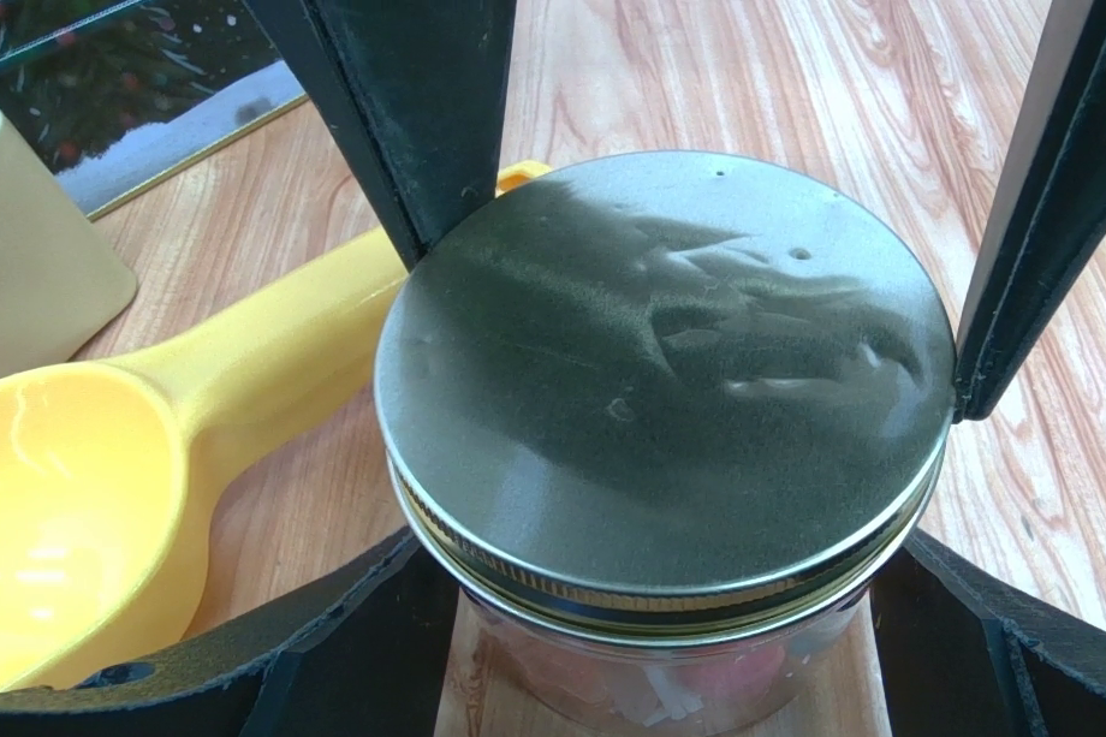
Input: Ignore everything else; how wide is the lid? A rough figure will do. Tell me briefly.
Output: Approximately 8 cm.
Input: Can you measure the yellow scoop @ x=35, y=523 to the lid @ x=667, y=379? A rough figure will do. Answer in a sentence.
Output: It's about 13 cm.
Input: Can you tell me which is farther away, the yellow scoop or the lid? Answer in a sentence.
Output: The yellow scoop, it's more distant.
